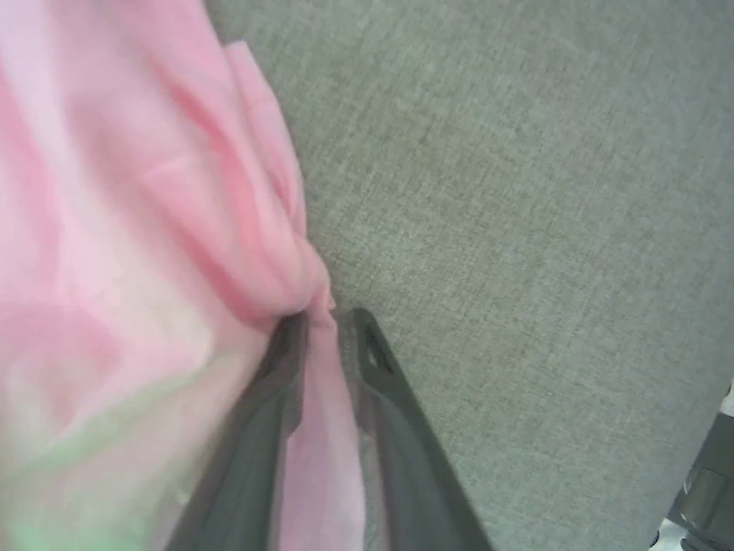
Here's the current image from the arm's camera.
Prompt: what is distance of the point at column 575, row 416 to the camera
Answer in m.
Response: 0.114 m

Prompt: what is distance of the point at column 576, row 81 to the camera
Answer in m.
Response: 0.114 m

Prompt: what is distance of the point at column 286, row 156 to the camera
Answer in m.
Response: 0.103 m

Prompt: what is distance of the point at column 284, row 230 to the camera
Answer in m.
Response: 0.098 m

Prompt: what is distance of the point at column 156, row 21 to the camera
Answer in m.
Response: 0.092 m

